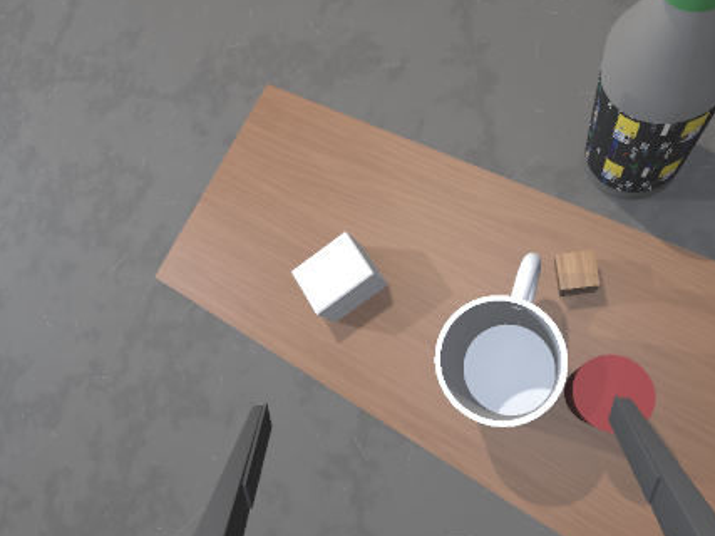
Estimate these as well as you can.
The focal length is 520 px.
If I drew a straight line from the block near (339, 278) to the mug near (503, 355), how long would it be?
(A) 0.08 metres
(B) 0.20 metres
(C) 0.05 metres
(D) 0.13 metres
=> D
Check if the cube near (576, 273) is closer to camera than the cylinder near (603, 386).
(A) Yes
(B) No
=> B
Can you see whether the bottle near (668, 66) or the point at (548, 525) is farther from the camera?
(A) the bottle near (668, 66)
(B) the point at (548, 525)
=> B
Find the distance between the block near (339, 278) and the camera.
(A) 0.38 metres
(B) 0.19 metres
(C) 0.27 metres
(D) 0.53 metres
=> A
